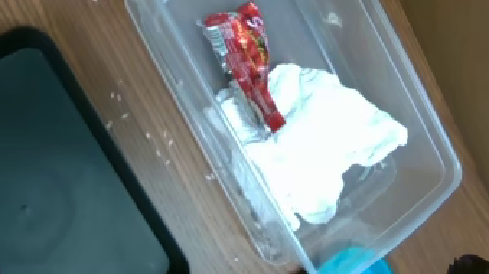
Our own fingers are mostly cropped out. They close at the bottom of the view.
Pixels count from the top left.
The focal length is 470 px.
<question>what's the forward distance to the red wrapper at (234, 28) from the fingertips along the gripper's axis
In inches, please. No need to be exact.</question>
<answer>Around 15in.</answer>
